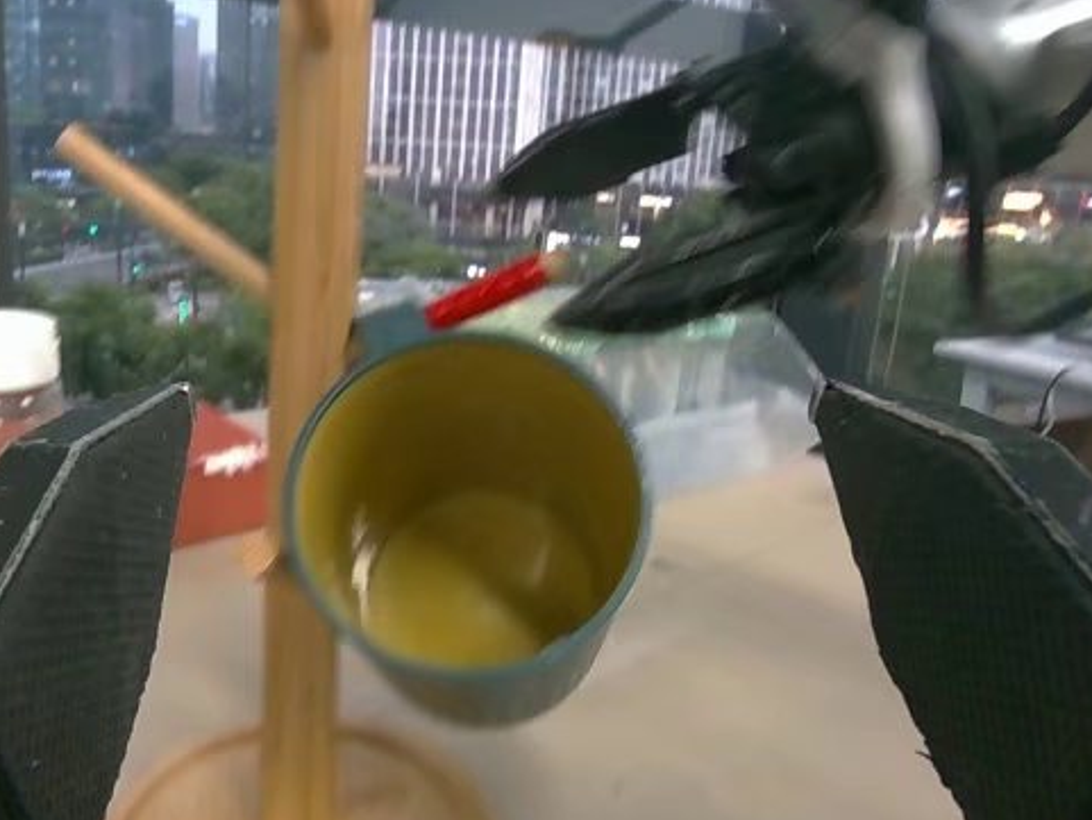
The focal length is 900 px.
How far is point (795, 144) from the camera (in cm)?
24.7
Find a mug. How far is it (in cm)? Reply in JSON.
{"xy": [471, 525], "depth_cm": 24.1}
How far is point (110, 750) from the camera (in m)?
0.075
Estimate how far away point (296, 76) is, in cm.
21.4
